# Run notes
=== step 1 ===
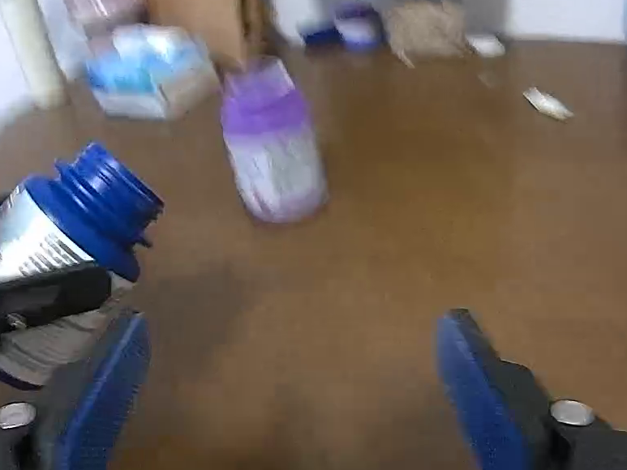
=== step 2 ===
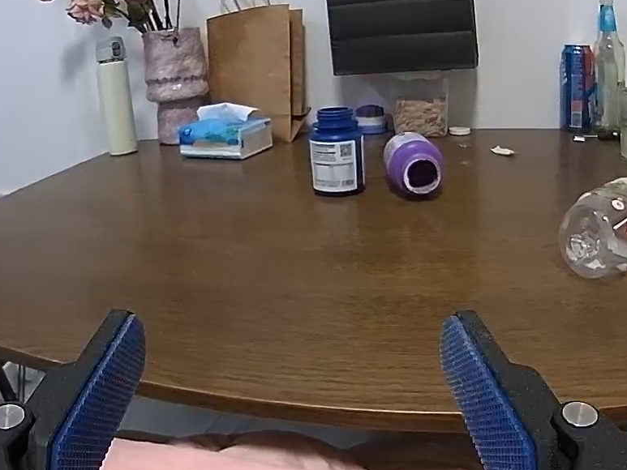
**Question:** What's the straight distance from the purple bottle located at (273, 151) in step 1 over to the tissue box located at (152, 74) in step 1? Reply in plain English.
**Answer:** My estimate is 27.8 cm.

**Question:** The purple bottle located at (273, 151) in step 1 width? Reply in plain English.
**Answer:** 6.3 cm wide.

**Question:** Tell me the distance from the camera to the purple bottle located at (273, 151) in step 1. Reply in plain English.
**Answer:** Its depth is about 33.5 cm.

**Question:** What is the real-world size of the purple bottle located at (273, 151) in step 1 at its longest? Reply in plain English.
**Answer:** It comes to about 11.5 cm.

